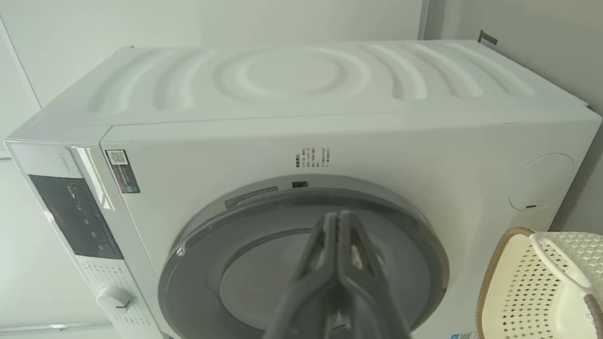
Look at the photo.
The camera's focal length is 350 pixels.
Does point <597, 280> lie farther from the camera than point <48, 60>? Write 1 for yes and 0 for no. 0
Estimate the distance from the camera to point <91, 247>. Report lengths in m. 0.510
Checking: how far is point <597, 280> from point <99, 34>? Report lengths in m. 1.078
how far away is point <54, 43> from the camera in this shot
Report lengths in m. 0.926
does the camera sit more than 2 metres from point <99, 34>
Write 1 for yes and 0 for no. 0
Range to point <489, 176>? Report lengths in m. 0.436
